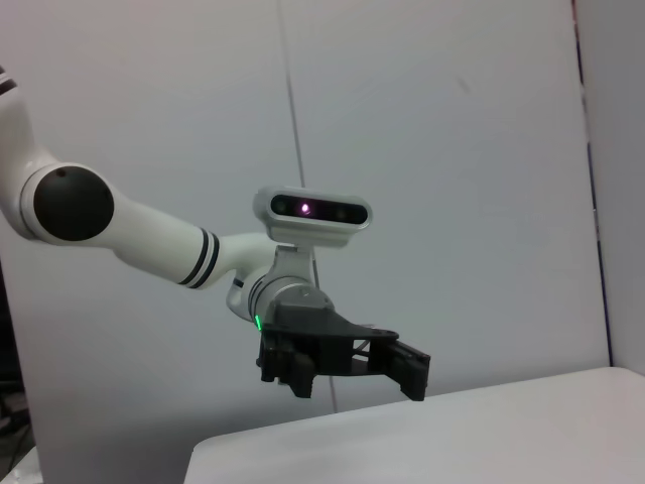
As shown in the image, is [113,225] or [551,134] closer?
[113,225]

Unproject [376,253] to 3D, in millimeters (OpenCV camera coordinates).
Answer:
(69, 15, 889)

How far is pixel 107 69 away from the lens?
2.680 ft

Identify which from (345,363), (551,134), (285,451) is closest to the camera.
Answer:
(345,363)

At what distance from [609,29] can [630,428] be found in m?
0.524

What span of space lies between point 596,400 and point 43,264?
76.1cm

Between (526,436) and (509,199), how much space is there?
0.342 meters

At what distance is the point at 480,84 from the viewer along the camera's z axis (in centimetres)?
88.6

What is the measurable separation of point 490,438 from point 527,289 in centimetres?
26.2

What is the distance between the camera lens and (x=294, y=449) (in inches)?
30.98

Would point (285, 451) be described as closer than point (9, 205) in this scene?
No

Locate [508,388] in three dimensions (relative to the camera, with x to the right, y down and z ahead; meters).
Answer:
(0.260, 0.211, 0.892)

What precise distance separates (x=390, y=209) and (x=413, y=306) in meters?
0.148

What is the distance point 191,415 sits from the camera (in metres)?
0.875

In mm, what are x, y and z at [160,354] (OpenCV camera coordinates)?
(-237, 156, 862)

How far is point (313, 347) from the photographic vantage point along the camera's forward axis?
1.506 ft

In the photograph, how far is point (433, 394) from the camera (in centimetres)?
91.8

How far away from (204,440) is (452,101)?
0.601m

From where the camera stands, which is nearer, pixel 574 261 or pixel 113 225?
pixel 113 225

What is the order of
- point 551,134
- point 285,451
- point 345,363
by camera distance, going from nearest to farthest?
point 345,363
point 285,451
point 551,134

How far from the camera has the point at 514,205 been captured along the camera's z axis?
0.910 metres

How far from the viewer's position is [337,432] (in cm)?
82.2

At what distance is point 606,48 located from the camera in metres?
0.854
